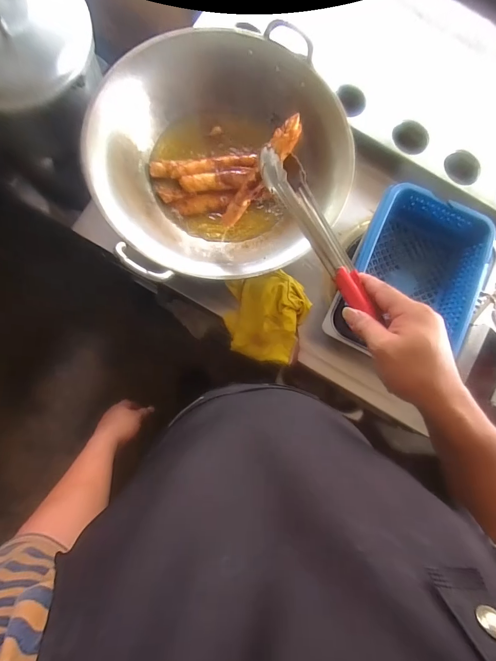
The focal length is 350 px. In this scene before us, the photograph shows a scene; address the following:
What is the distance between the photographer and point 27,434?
1.461 metres

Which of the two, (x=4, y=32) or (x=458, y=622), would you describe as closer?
(x=458, y=622)

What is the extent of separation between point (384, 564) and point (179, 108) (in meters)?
0.757

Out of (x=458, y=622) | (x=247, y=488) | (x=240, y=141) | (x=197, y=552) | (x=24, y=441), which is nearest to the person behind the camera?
(x=458, y=622)

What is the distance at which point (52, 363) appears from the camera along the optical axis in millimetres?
1509

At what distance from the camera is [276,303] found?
0.663 metres

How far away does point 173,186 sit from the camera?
26.81 inches

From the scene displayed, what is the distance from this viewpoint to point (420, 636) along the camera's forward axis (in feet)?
0.538

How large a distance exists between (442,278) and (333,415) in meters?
0.461

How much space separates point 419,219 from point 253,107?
1.294ft

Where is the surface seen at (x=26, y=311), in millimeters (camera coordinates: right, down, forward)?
(-923, -80, 1442)

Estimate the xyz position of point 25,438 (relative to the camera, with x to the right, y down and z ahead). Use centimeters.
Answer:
(-93.7, 45.4, 145.7)

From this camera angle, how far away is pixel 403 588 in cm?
18.4

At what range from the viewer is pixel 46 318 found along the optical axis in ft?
4.852

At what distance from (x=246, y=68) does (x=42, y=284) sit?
120.6 cm

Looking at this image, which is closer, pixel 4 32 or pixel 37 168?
pixel 4 32

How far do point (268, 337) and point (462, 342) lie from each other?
0.347m

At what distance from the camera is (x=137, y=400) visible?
1628mm

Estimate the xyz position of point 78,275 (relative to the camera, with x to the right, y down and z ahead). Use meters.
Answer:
(-0.727, -0.234, 1.480)

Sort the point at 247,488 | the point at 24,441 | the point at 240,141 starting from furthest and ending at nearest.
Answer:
the point at 24,441, the point at 240,141, the point at 247,488

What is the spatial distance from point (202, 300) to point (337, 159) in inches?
14.46

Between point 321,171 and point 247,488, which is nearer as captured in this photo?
point 247,488

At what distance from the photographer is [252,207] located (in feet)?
2.281
